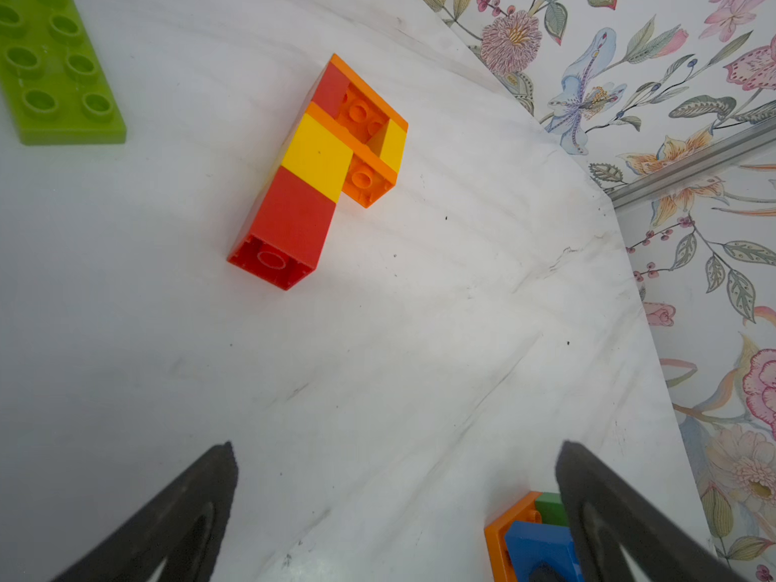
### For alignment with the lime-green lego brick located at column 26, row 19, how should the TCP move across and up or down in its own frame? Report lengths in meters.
The alignment correction needed for the lime-green lego brick located at column 26, row 19 in the gripper's own frame is 0.140 meters to the left and 0.111 meters up.

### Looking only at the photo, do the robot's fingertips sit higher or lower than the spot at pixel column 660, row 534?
The robot's fingertips are higher in the photo.

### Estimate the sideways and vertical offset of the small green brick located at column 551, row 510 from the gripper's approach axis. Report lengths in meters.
The alignment correction needed for the small green brick located at column 551, row 510 in the gripper's frame is 0.101 meters to the right and 0.144 meters down.

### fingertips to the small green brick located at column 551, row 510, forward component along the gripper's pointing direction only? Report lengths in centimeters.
7.1 centimeters along the approach axis.

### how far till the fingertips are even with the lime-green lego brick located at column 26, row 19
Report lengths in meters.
The lime-green lego brick located at column 26, row 19 is 0.091 meters ahead.

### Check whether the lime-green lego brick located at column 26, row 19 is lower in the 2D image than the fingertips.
No.

